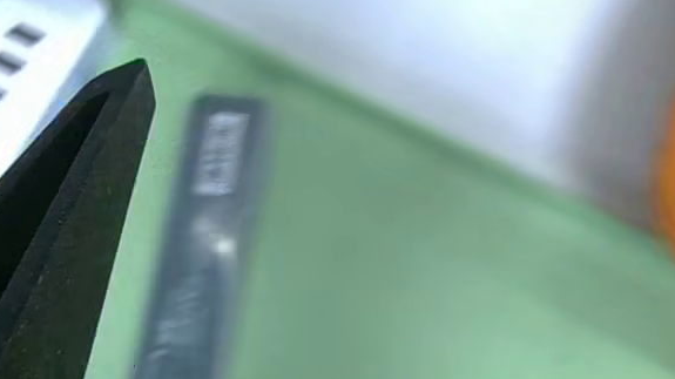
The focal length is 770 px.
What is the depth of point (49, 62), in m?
0.32
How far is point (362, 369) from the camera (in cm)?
29.1
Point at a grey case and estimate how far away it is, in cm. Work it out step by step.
Pixel: (201, 241)
Endpoints: (163, 243), (241, 258)
Size in the image = sqrt((241 - 163)**2 + (258 - 243)**2) = 79 px
Physical size ~ 3.1 cm
Distance = focal length * physical size / size in the image = 770 * 3.1 / 79 = 30.2 cm
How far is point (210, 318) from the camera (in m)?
0.29
